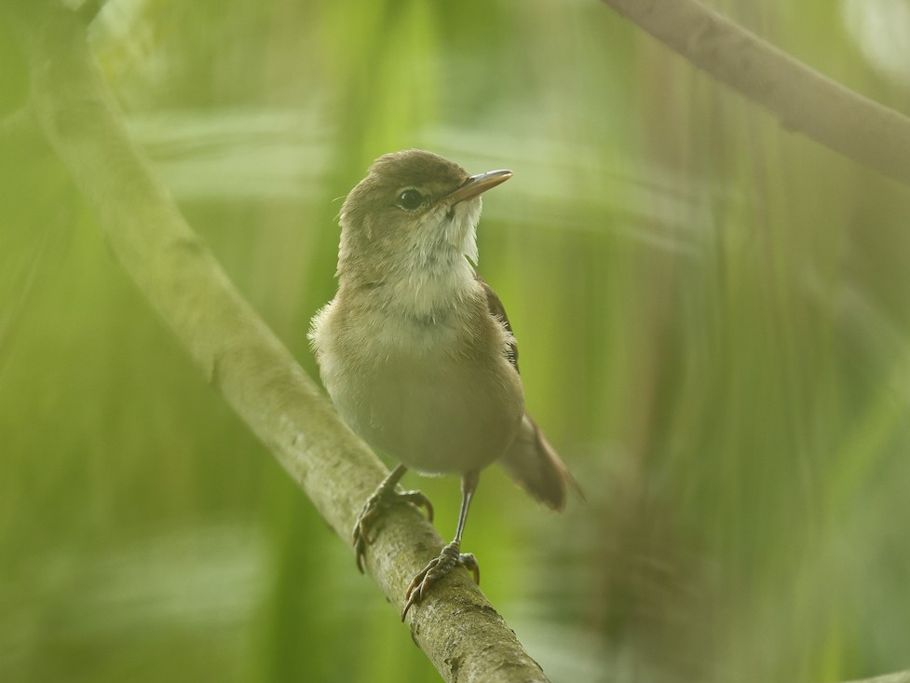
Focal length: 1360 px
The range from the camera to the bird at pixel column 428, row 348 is 27 centimeters.
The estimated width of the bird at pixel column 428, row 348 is 4 centimeters.
